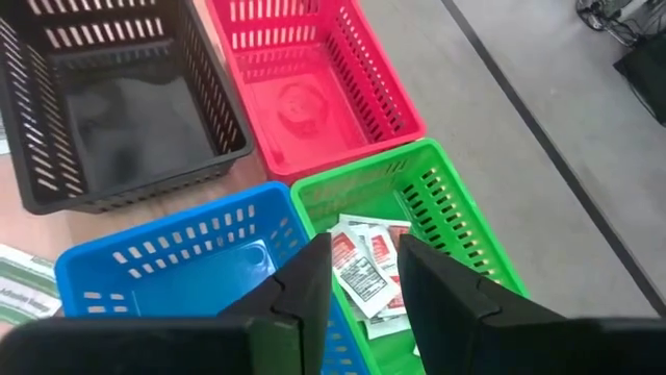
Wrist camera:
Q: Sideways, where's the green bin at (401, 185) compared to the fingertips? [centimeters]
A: right 4.3cm
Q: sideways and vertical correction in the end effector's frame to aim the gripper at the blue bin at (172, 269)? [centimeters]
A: left 11.0cm, down 6.4cm
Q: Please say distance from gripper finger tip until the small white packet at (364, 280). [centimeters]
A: roughly 12.1cm
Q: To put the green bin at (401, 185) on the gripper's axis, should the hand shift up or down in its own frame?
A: down
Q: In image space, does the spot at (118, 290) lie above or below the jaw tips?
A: below
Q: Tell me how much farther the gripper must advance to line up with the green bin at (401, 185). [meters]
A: roughly 0.154m
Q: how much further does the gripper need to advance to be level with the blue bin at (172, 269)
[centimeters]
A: roughly 8.2cm
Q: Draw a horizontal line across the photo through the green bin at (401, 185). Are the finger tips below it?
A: yes
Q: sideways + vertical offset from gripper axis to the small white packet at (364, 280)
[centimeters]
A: right 1.1cm, down 7.9cm
